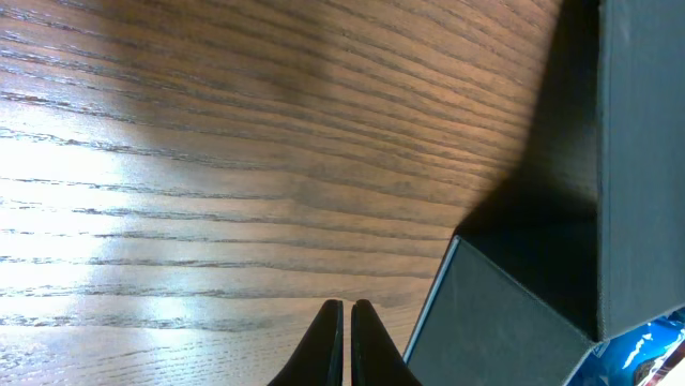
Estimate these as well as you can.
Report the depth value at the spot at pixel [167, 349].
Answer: 14.6cm from the camera.
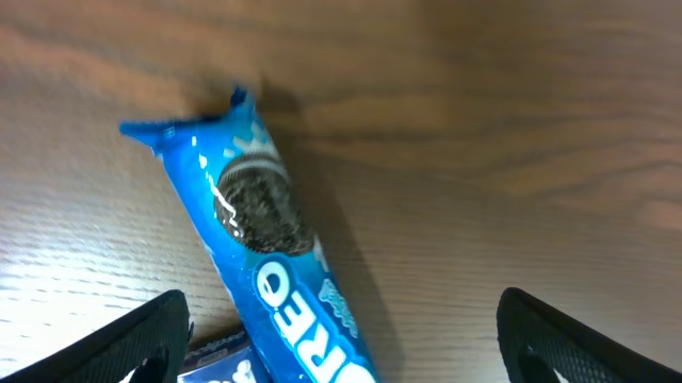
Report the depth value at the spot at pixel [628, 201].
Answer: 22.3cm from the camera.
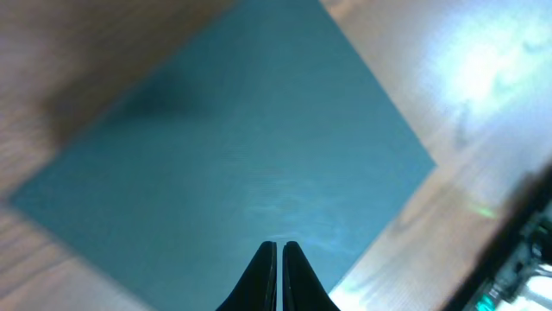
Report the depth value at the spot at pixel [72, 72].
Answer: 20.5cm from the camera.
